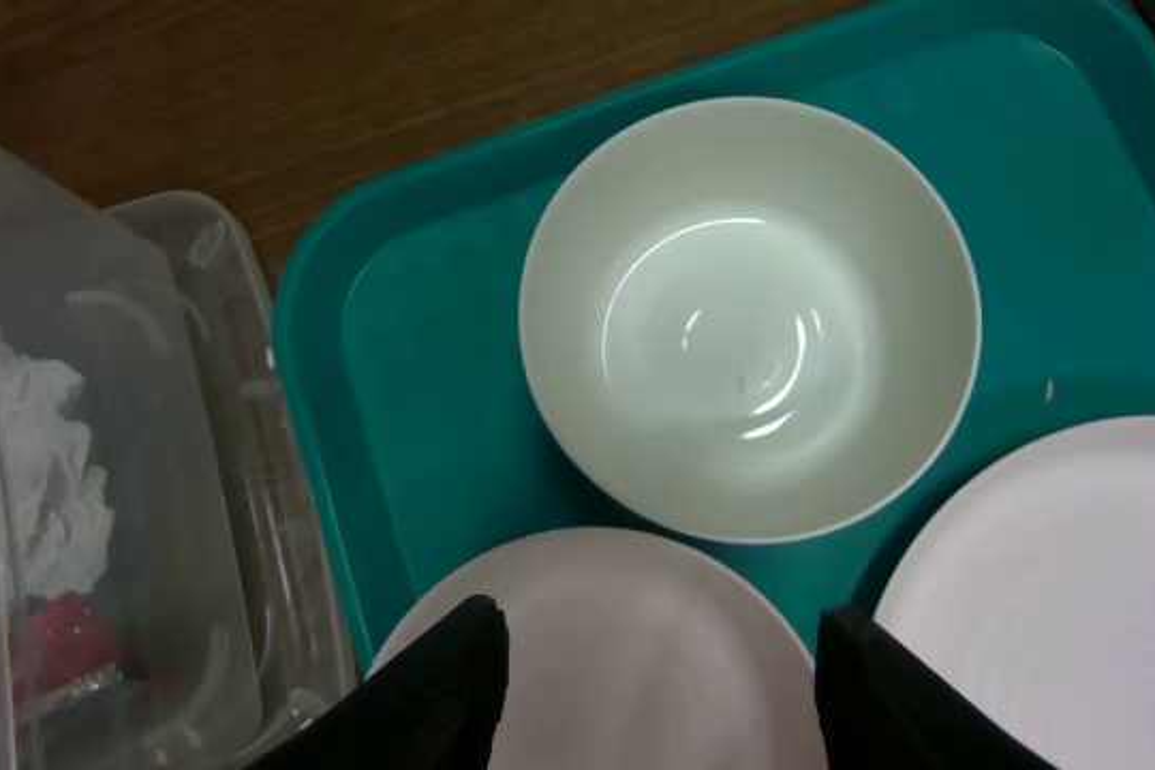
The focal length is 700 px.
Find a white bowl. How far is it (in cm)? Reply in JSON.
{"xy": [751, 306], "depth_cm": 22.2}
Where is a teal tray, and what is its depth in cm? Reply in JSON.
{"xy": [1021, 95], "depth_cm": 24.2}
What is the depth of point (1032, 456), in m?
0.20
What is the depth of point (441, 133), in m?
0.25
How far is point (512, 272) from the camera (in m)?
0.23
